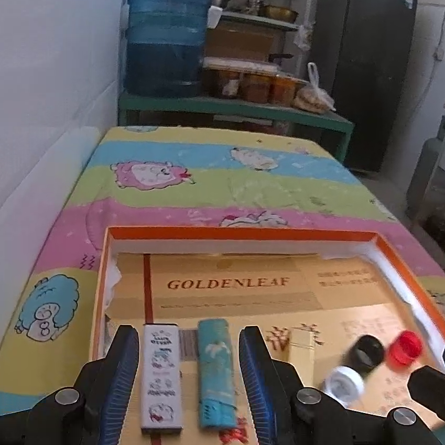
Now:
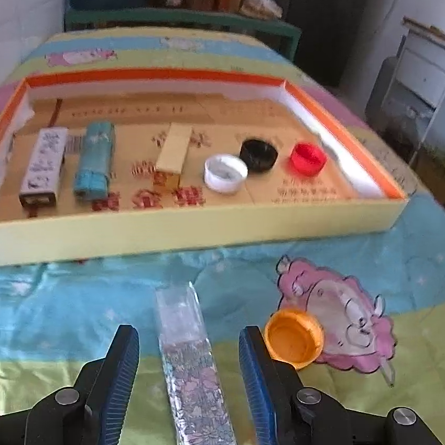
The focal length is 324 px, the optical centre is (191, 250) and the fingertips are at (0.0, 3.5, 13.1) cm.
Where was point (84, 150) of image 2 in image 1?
[200, 361]
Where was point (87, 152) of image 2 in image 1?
[207, 367]
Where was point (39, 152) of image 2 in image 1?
[152, 365]
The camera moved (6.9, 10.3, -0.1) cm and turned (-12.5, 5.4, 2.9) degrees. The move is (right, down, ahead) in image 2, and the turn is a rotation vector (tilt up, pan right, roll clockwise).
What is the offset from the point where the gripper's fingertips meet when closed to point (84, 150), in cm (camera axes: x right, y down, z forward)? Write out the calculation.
In image 1: (200, 361)
Lens distortion: too large to triangulate
Depth by eye ≈ 22.0 cm
Right of the camera ≈ -7.8 cm
Down from the camera ≈ -7.4 cm
Offset = (right, down, depth) - fingertips = (-7.8, -7.4, 22.0) - (0.0, 3.5, 13.1) = (-7.8, -10.9, 8.9) cm
Between the fingers? no
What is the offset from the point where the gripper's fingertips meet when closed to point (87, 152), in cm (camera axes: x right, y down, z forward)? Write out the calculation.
In image 1: (207, 367)
Lens distortion: too large to triangulate
Depth by eye ≈ 21.6 cm
Right of the camera ≈ -7.4 cm
Down from the camera ≈ -7.0 cm
Offset = (right, down, depth) - fingertips = (-7.4, -7.0, 21.6) - (0.0, 3.5, 13.1) = (-7.4, -10.5, 8.5) cm
Between the fingers? no
